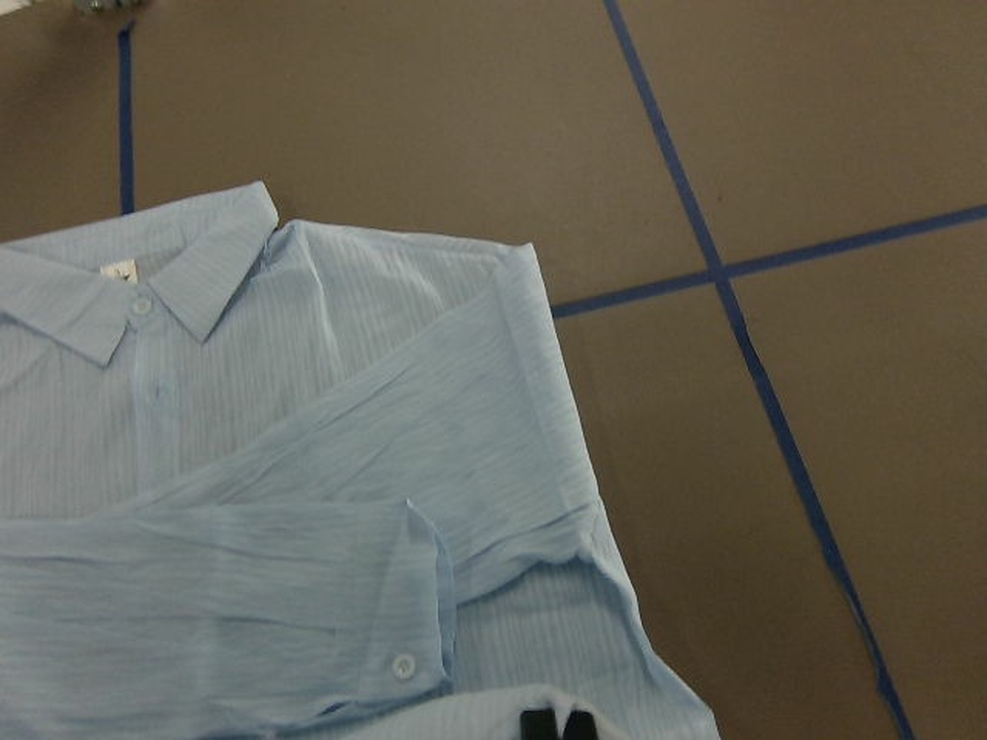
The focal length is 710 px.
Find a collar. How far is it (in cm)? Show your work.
Position in the image: (53, 289)
Opposite edges: (10, 315), (257, 255)
Apparent size = sqrt((257 - 10)^2 + (315 - 255)^2) = 254 px
True size ≈ 17.7 cm
Distance from the camera = focal length * true size / apparent size = 710 * 17.7 / 254 = 49.5 cm
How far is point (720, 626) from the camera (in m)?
0.390
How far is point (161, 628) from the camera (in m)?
0.405
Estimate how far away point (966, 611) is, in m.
0.386
